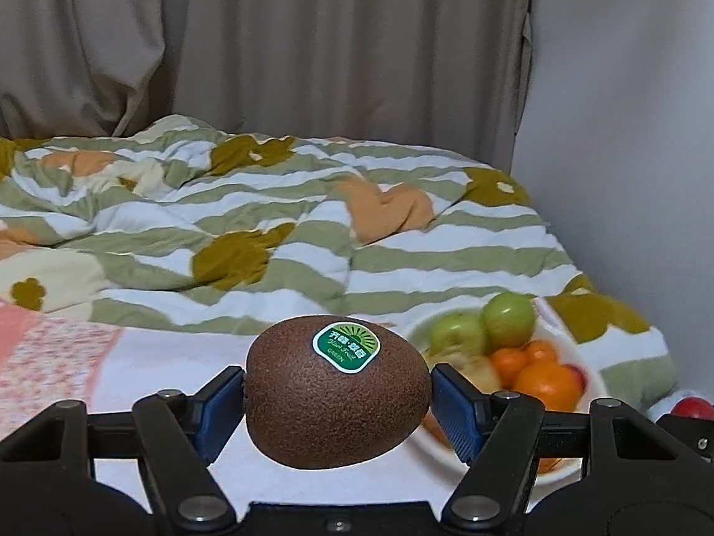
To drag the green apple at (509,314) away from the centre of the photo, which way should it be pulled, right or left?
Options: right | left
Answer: right
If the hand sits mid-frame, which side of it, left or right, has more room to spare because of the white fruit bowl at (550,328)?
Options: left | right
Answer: left
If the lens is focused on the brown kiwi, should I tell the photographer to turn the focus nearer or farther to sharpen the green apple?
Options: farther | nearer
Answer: farther
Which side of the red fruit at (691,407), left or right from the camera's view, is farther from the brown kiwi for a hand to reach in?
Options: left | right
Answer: right
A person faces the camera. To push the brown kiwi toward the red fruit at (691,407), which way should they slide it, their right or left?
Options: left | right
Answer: left
